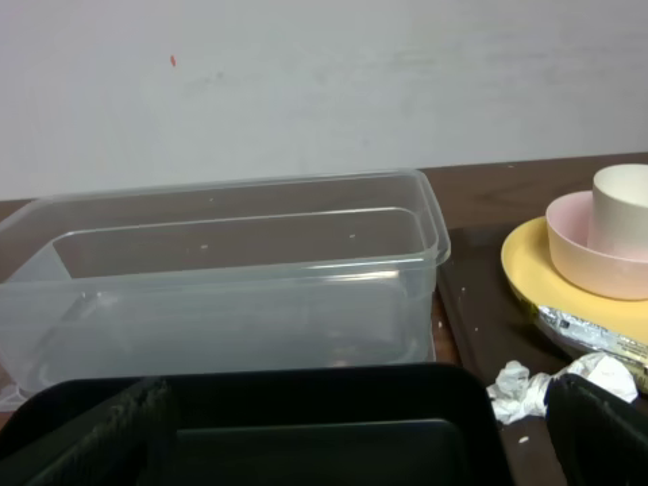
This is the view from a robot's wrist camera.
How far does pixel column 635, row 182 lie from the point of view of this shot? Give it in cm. Estimated at 32.3 cm.
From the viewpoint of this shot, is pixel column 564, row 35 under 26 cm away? no
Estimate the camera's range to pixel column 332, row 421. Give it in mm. Roughly 271 mm from the viewpoint.
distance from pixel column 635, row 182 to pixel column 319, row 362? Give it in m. 0.279 m
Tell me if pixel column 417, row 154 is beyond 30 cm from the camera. yes
